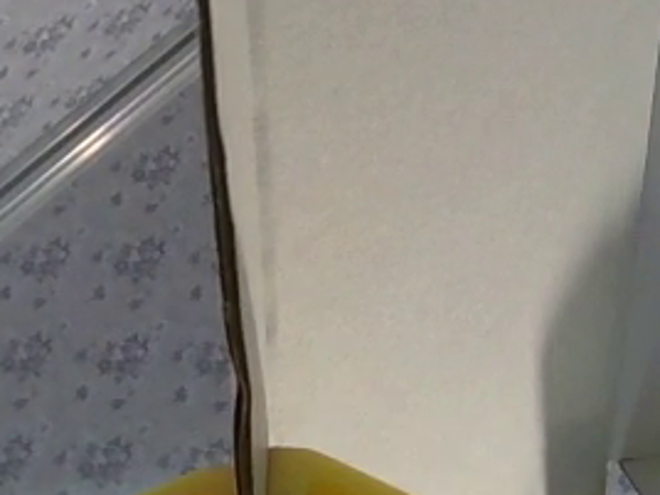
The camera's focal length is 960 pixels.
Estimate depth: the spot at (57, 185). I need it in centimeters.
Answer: 87.2 cm
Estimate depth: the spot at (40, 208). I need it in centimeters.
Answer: 87.1 cm
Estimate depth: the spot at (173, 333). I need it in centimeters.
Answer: 84.1 cm
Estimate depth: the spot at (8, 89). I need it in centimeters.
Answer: 75.9 cm
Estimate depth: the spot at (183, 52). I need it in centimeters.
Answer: 88.3 cm
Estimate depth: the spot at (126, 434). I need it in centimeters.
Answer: 82.1 cm
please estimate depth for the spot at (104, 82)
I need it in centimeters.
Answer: 85.8 cm
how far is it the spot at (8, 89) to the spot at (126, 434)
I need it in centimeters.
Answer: 30.6 cm
